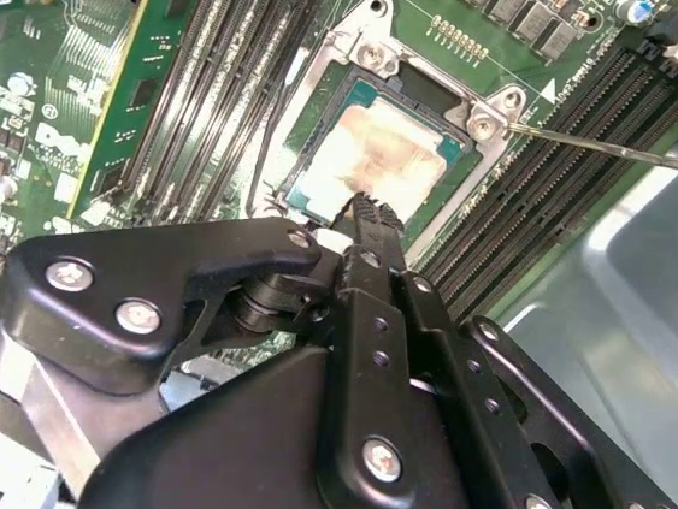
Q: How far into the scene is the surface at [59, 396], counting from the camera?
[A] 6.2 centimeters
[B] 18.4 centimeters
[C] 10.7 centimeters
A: A
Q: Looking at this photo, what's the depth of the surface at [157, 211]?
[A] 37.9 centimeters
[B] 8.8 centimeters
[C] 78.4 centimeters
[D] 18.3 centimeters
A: D
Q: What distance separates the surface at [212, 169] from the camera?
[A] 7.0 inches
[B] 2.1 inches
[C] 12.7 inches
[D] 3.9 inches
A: A
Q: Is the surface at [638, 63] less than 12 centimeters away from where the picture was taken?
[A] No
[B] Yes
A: A
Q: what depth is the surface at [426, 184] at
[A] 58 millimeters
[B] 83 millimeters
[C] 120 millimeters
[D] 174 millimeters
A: D
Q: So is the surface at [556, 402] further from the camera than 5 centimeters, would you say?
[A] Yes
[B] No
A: A
